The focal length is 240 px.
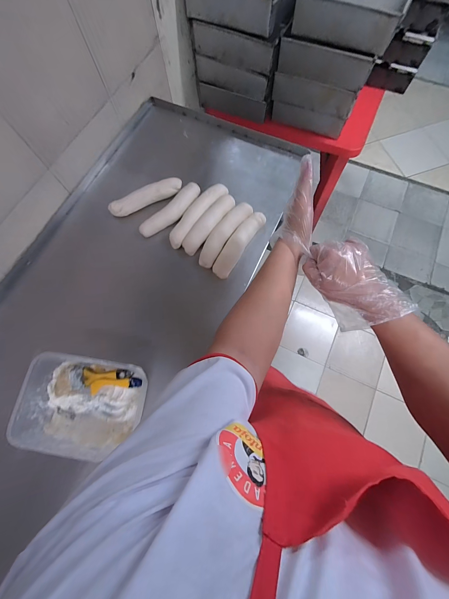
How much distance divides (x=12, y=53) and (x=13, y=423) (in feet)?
2.61

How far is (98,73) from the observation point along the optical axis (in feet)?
2.27

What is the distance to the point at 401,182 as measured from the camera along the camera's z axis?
1.87 meters

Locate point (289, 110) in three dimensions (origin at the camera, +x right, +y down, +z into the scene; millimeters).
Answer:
(279, -817, 1040)

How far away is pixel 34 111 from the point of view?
59.8 centimetres

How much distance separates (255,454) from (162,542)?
94mm

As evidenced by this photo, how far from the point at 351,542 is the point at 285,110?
133.9cm

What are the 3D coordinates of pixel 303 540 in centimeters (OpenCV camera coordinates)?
(5.0, 15.3, 15.3)

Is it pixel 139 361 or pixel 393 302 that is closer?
pixel 393 302

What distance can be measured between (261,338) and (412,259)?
1.84 metres

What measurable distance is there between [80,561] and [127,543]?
2.3cm

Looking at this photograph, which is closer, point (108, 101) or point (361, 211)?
point (108, 101)

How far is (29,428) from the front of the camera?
547 mm

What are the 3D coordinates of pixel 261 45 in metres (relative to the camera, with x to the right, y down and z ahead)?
(0.129, -0.885, 0.839)

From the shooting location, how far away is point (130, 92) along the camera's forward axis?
0.81 metres

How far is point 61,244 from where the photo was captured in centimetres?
78.4

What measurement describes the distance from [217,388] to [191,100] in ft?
4.44

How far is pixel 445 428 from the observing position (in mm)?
297

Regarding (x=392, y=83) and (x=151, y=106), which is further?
(x=392, y=83)

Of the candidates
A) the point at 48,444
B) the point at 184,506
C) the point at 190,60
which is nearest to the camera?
the point at 184,506

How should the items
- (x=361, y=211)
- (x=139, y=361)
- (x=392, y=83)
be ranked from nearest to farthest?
(x=139, y=361), (x=392, y=83), (x=361, y=211)

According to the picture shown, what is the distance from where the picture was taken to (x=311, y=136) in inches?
43.49

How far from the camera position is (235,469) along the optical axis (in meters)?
0.18
